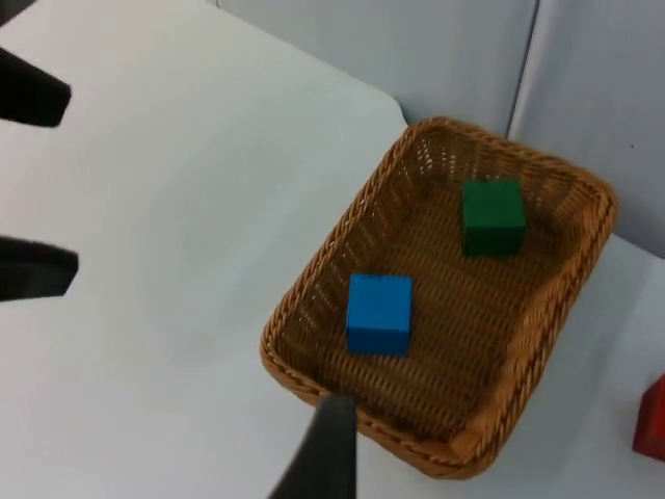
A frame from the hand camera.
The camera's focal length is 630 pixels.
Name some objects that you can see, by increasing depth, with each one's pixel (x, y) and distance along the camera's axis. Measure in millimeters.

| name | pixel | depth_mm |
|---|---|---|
| red cube | [648, 440] | 462 |
| blue cube | [378, 312] | 497 |
| green cube | [494, 217] | 532 |
| brown wicker basket | [485, 331] | 538 |

